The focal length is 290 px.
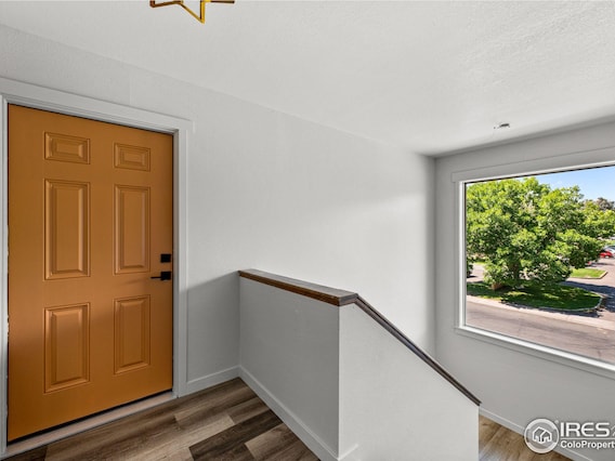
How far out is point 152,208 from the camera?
6.50ft

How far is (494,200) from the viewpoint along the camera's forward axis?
3.71m

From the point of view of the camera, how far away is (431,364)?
185cm

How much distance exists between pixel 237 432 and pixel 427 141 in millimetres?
3295

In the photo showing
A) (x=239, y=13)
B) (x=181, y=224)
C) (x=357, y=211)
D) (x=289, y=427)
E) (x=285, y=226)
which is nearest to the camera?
(x=239, y=13)

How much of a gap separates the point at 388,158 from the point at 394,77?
1.57 meters

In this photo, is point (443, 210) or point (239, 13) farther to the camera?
point (443, 210)

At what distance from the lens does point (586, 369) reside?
2.88 meters

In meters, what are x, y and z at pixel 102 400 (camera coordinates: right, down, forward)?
(-1.25, 1.04, 1.81)

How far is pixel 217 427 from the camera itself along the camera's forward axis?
169 centimetres

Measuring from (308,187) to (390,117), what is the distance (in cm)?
99

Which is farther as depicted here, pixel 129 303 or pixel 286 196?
pixel 286 196

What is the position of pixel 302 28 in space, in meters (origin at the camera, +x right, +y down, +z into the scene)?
(-0.02, -1.04, 1.52)

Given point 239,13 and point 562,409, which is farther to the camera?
point 562,409

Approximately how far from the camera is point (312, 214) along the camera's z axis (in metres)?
2.78

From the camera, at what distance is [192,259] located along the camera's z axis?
2064mm

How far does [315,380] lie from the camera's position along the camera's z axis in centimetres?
152

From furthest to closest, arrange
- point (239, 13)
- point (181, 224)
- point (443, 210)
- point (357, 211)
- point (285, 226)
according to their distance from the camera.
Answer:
point (443, 210) → point (357, 211) → point (285, 226) → point (181, 224) → point (239, 13)

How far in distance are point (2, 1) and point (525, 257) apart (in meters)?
4.74

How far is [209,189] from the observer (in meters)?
2.15

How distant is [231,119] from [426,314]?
11.4 feet

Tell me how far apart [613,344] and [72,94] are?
15.9 feet

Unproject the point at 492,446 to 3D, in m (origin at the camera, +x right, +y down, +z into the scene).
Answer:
(2.01, 2.35, 3.18)
